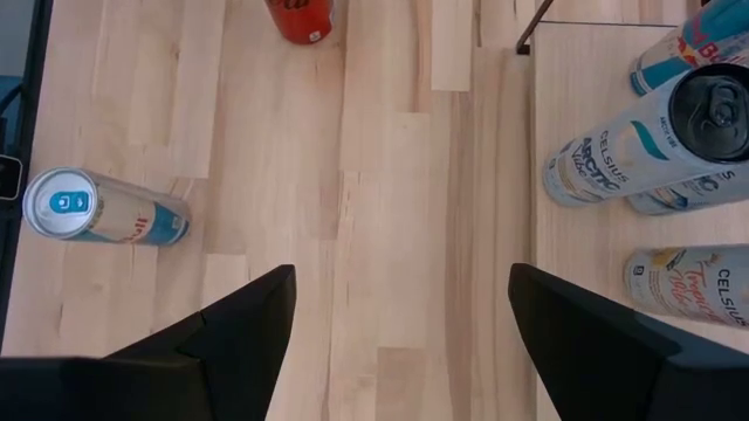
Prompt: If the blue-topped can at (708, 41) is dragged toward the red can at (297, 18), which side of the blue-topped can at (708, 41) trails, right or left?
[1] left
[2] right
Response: 2

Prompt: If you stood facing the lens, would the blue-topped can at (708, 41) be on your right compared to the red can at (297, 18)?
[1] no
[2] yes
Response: 1

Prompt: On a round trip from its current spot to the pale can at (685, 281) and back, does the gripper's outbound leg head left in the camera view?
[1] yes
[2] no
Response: 2

